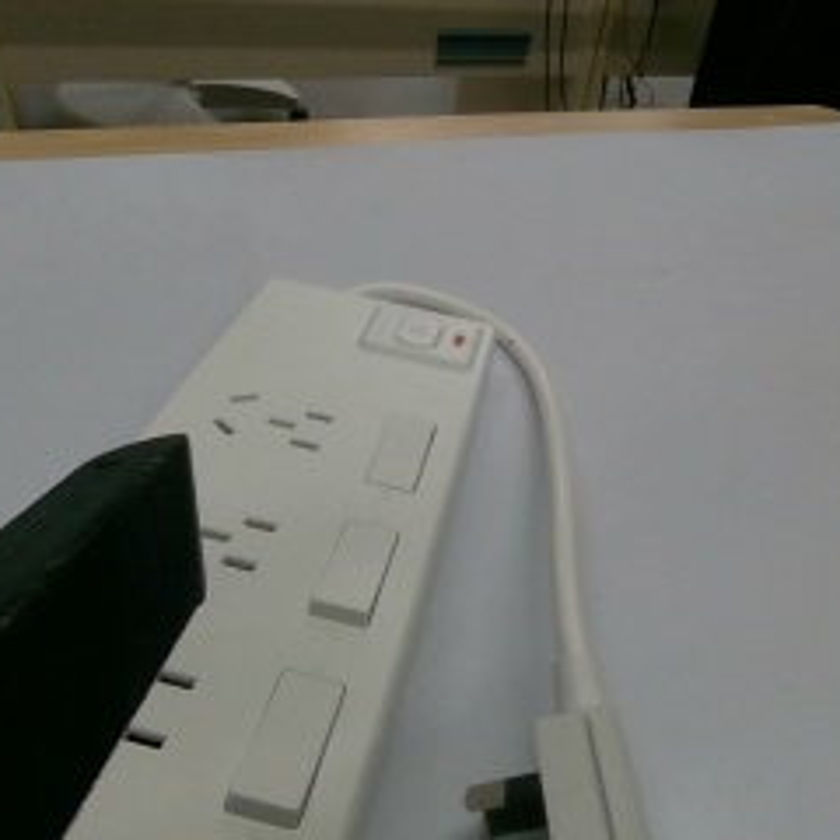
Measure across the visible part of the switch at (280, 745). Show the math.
True size ≈ 1.3 cm
Edges: (253, 737), (320, 759)
Size in pixels = √((320 − 253)² + (759 − 737)²) = 71 px
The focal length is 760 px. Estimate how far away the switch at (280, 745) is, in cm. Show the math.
Distance from the camera = focal length × true size ÷ size in pixels = 760 × 1.3 ÷ 71 = 13.9 cm
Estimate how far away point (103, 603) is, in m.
0.075
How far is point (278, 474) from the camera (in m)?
0.202
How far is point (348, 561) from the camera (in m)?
0.180
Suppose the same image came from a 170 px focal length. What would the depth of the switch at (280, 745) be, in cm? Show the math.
Distance from the camera = focal length × true size ÷ size in pixels = 170 × 1.3 ÷ 71 = 3.1 cm
